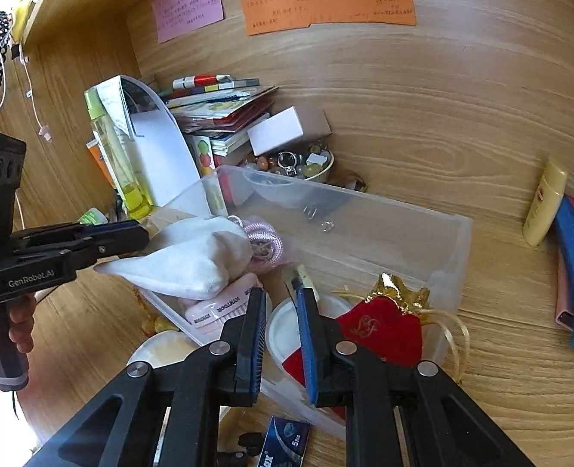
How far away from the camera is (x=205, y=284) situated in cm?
13.6

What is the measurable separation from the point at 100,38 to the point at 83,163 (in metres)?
0.236

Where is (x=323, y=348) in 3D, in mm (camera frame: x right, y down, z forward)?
(12, 36, 78)

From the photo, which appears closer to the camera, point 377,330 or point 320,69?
point 377,330

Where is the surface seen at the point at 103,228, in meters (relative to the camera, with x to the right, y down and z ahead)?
(-0.143, -0.004, 0.173)

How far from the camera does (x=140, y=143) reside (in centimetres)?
32.6

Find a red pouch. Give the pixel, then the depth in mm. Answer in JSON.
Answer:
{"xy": [381, 328], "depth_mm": 126}

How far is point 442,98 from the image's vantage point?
0.226 meters

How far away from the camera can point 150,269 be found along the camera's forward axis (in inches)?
5.82

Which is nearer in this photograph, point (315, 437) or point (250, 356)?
point (250, 356)

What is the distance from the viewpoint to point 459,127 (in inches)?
9.23

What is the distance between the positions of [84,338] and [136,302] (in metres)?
0.082

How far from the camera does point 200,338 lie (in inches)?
5.12

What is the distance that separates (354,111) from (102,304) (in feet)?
1.250

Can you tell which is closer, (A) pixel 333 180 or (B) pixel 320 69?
(B) pixel 320 69

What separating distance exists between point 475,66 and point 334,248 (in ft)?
0.830

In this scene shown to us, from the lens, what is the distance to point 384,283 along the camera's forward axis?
0.510 feet

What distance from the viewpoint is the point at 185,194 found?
10.26 inches
